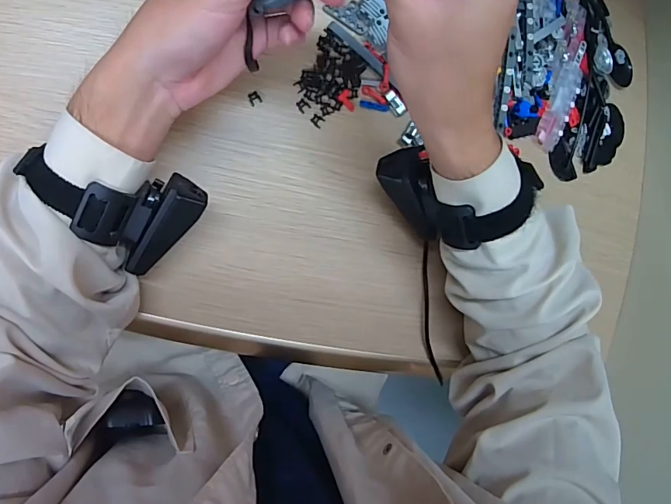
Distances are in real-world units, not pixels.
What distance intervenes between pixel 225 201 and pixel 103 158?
0.121m

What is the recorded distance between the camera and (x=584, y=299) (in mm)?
309

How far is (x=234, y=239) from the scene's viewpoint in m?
0.351

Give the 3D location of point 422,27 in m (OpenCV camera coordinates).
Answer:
(0.047, -0.104, 0.210)

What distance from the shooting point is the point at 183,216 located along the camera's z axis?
288mm

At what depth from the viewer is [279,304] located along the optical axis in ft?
1.214

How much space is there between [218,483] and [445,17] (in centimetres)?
26.3

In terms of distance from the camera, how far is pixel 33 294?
9.31 inches

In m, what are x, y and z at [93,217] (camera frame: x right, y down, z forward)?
(-0.133, -0.018, 0.240)

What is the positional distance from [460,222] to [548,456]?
16.8 centimetres

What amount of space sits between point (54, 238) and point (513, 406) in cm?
33.1

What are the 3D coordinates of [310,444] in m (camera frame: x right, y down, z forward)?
(-0.012, 0.146, 0.345)

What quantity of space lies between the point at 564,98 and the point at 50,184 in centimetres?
43.6

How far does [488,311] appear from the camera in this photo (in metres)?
0.327

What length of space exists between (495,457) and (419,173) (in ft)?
0.654

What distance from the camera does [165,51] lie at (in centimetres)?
20.7

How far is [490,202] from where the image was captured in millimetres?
270

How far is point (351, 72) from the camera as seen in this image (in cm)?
35.6
